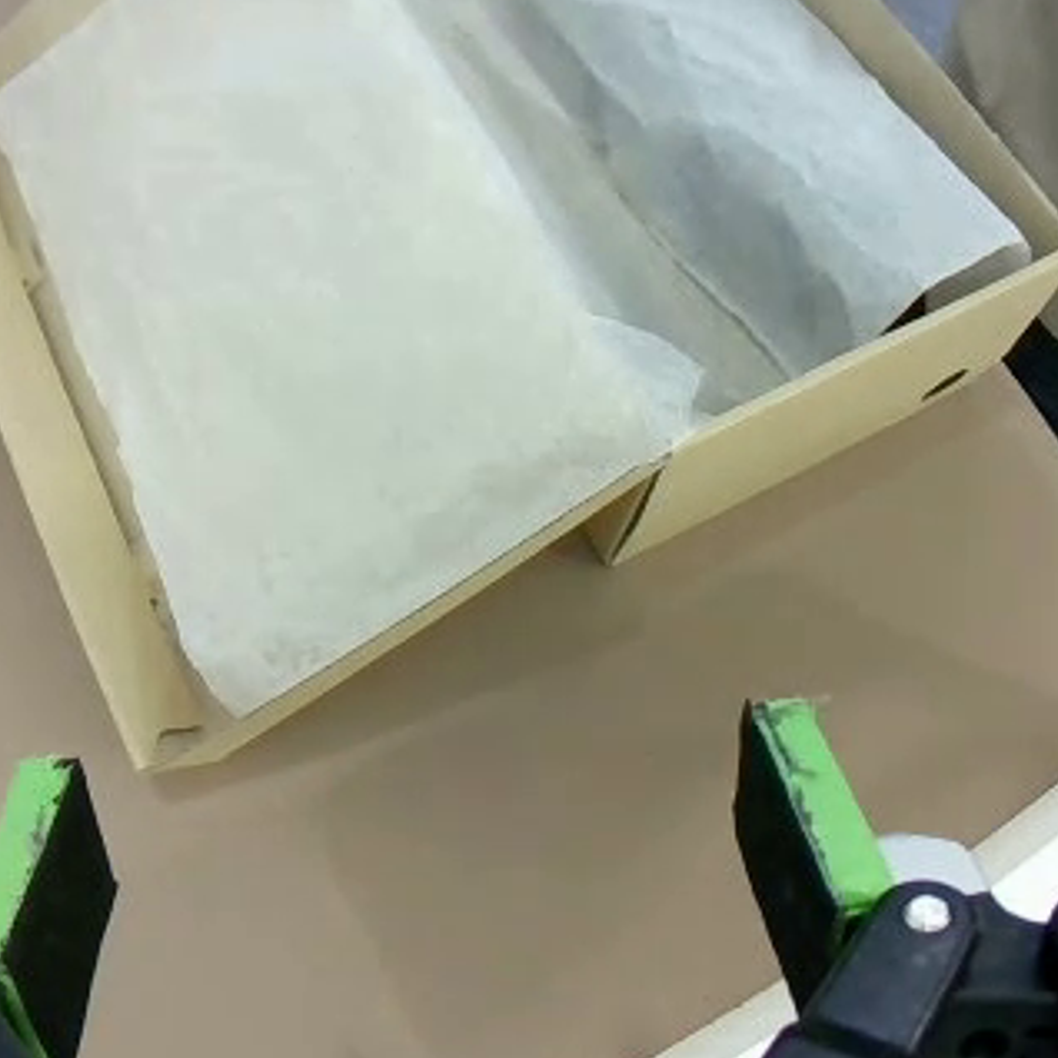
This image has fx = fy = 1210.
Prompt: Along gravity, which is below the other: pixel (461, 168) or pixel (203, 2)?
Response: pixel (203, 2)

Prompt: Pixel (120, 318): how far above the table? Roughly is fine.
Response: roughly 0.03 metres

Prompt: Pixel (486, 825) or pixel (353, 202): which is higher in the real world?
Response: pixel (353, 202)

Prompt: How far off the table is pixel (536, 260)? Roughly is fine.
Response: roughly 0.12 metres

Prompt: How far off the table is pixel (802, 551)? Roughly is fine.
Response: roughly 0.00 metres

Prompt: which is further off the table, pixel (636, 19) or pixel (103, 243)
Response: pixel (636, 19)

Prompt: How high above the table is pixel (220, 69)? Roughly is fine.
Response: roughly 0.09 metres

